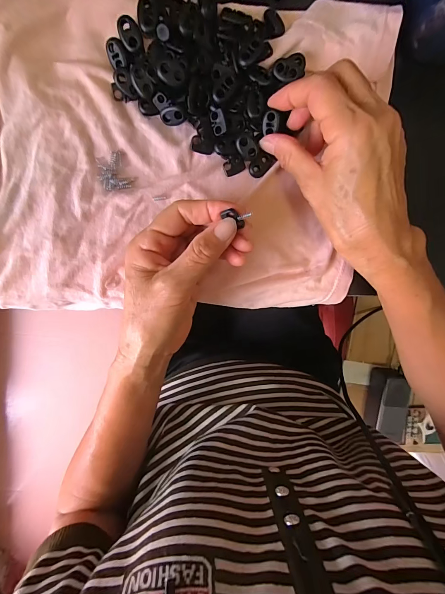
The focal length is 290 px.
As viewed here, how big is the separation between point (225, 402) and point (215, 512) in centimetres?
12.9

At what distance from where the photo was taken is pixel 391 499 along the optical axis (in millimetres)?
198

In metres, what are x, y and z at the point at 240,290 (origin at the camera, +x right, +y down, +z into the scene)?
(0.016, -0.006, 0.255)

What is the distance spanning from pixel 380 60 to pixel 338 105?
10.5cm

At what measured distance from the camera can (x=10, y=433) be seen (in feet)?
3.646

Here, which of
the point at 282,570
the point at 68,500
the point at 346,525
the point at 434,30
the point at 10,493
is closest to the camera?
the point at 282,570

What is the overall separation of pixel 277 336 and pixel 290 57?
35.7 cm

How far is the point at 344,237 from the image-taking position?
0.196 m

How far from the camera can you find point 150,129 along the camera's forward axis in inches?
9.12

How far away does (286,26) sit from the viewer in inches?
8.67

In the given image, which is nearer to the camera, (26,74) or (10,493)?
(26,74)

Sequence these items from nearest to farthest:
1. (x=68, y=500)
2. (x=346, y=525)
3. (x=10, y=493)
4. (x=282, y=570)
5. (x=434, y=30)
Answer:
(x=282, y=570) → (x=346, y=525) → (x=434, y=30) → (x=68, y=500) → (x=10, y=493)

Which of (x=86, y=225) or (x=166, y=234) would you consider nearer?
(x=166, y=234)

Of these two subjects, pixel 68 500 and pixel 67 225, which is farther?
pixel 68 500

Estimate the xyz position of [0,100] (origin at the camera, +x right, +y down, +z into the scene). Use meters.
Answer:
(-0.169, -0.149, 0.219)

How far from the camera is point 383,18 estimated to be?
0.220 metres

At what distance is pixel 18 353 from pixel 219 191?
1.099m

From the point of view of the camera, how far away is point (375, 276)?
0.204 m

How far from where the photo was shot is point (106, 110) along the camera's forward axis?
0.225 metres

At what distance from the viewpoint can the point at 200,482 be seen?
0.215 metres

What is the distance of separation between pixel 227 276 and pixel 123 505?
23.9cm

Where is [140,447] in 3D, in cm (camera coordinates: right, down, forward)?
(-8.0, 14.6, 28.0)

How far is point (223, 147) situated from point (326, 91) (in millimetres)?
86
